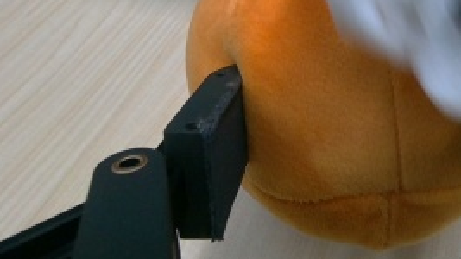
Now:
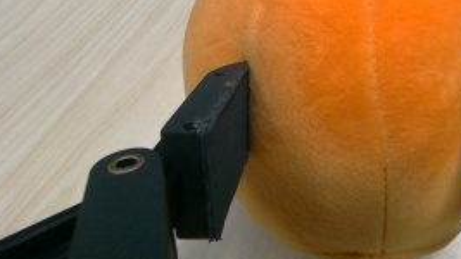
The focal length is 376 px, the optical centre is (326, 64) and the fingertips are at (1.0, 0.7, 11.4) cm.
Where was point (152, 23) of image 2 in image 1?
[162, 62]
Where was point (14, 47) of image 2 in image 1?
[36, 91]
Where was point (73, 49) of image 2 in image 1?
[89, 91]
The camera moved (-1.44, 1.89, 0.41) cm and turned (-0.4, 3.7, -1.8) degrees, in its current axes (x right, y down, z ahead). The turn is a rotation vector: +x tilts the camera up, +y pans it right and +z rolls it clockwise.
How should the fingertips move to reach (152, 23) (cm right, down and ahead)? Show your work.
Same point in image 1: (162, 62)
Lens distortion: small
Without the rotation = (162, 62) rotated by (0.4, -3.7, 1.8) degrees = (132, 54)
Parallax in y = 54 - 23 = 31 px
Pixels from centre = 54 - 64 = -10 px
Depth = (focal length × move down - pixels from centre × move ahead) / parallax = (376 × 1.89 - (-10) × 0.41) / 31 = (710.64 - (-4.1)) / 31 = 714.74 / 31 = 23.1 cm
Right of the camera = (x - centre x) × depth / focal length = (152 - 326) × 23.1 / 376 = -10.7 cm
Down from the camera = (y - centre y) × depth / focal length = (23 - 64) × 23.1 / 376 = -2.5 cm
Offset = (right, down, depth) - fingertips = (-10.7, -2.5, 23.1) - (1.0, 0.7, 11.4) = (-11.7, -3.2, 11.7) cm
Would the fingertips close on that exact spot? no
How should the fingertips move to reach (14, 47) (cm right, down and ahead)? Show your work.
Same point in image 1: (36, 91)
Lens distortion: small
Without the rotation = (36, 91) rotated by (0.4, -3.7, 1.8) degrees = (-5, 80)
Parallax in y = 80 - 47 = 33 px
Pixels from centre = 80 - 64 = 16 px
Depth = (focal length × move down - pixels from centre × move ahead) / parallax = (376 × 1.89 - 16 × 0.41) / 33 = (710.64 - 6.56) / 33 = 704.08 / 33 = 21.3 cm
Right of the camera ≈ -17.9 cm
Down from the camera ≈ -1.0 cm
Offset = (right, down, depth) - fingertips = (-17.9, -1.0, 21.3) - (1.0, 0.7, 11.4) = (-18.9, -1.7, 9.9) cm
Would the fingertips close on that exact spot? no
